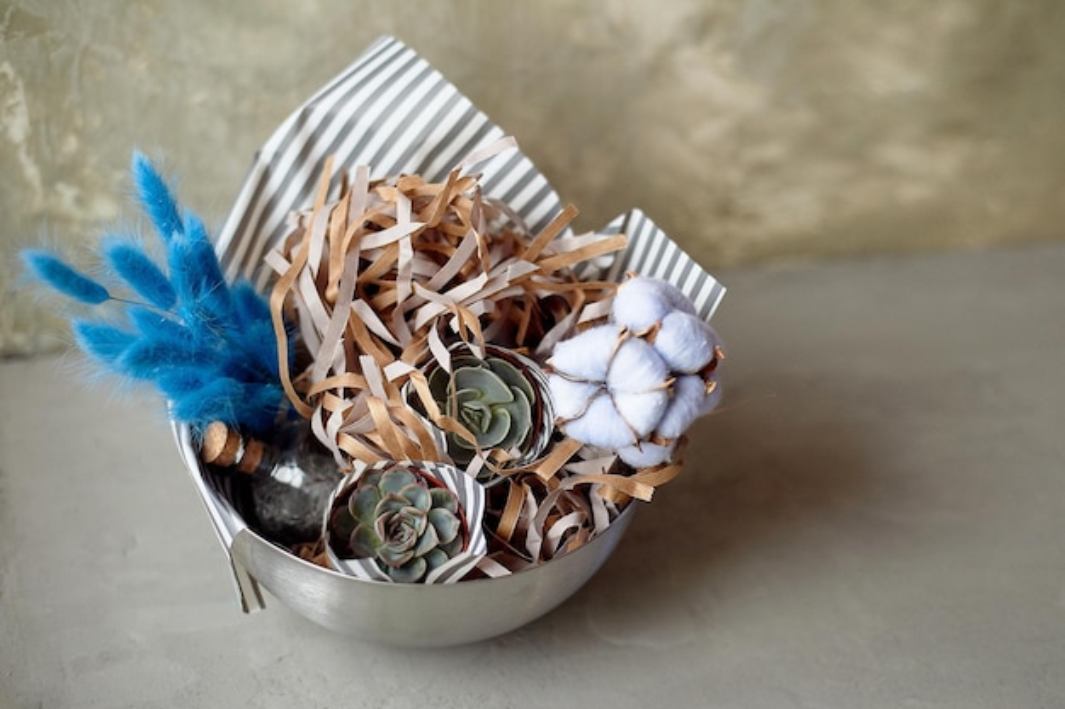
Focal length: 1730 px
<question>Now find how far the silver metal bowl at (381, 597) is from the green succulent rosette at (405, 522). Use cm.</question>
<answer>around 3.5 cm</answer>
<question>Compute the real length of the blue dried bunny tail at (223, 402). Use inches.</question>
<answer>around 2.1 in</answer>
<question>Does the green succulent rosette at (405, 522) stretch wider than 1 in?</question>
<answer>yes</answer>
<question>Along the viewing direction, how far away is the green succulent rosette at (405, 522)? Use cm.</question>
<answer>around 75.6 cm</answer>
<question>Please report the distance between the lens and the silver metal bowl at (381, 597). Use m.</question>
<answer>around 0.741 m</answer>
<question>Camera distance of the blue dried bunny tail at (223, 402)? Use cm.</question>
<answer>around 77.1 cm</answer>
